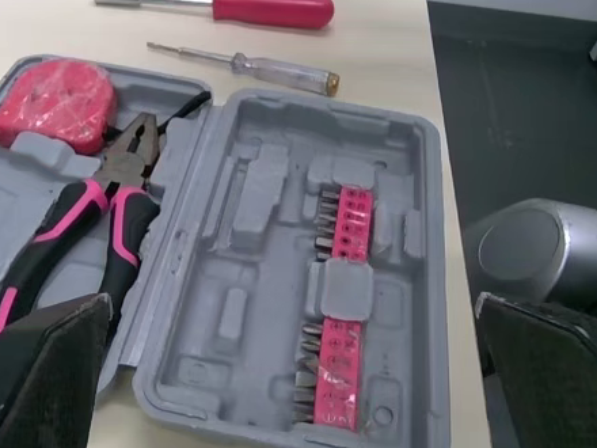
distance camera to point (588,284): 13.7 inches
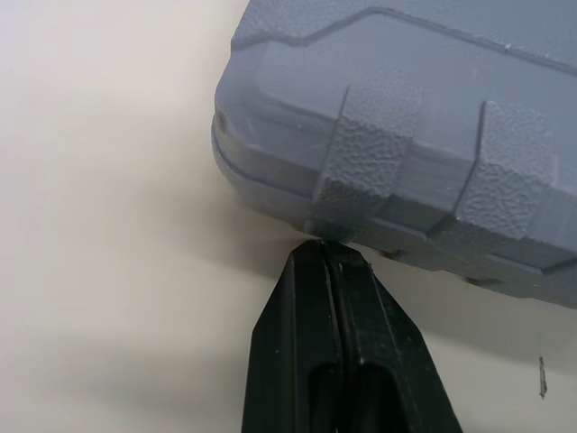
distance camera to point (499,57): 2.5 inches
